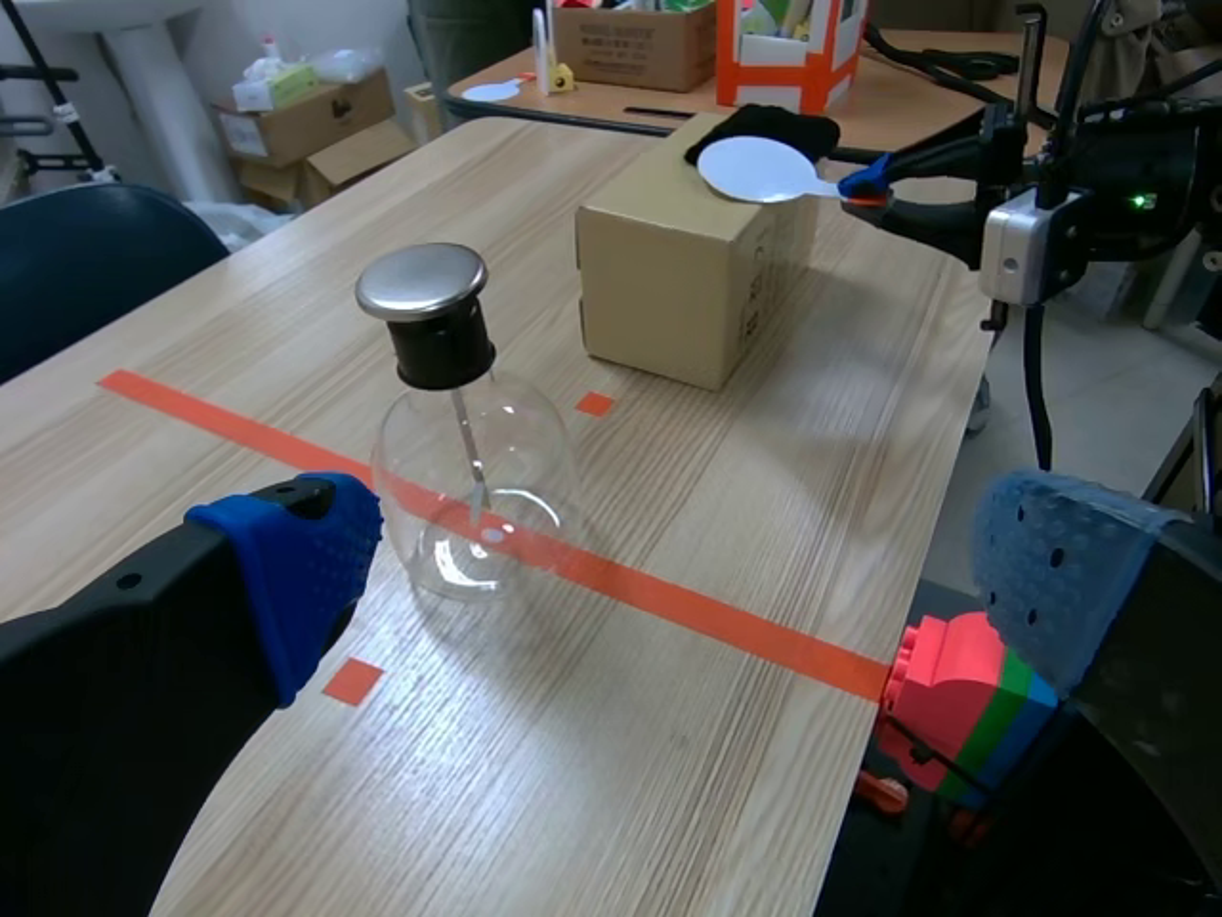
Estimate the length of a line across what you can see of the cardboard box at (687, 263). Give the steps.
True span ≈ 13.3 cm
Opposite edges: (602, 188), (760, 327)
Span in pixels = √((760 - 602)² + (327 - 188)²) = 210 px
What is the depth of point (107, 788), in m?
0.067
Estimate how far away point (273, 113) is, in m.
1.978
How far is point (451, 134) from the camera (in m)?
0.824
